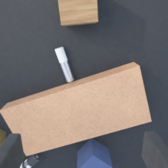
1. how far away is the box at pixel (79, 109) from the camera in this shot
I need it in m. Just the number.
0.193
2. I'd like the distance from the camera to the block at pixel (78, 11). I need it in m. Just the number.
0.143
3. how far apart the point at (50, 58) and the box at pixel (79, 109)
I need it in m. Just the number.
0.076
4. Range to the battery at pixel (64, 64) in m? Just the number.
0.186
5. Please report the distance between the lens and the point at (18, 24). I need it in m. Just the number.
0.180
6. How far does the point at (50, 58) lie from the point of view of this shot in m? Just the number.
0.194
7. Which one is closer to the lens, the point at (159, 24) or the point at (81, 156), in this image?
point at (159, 24)
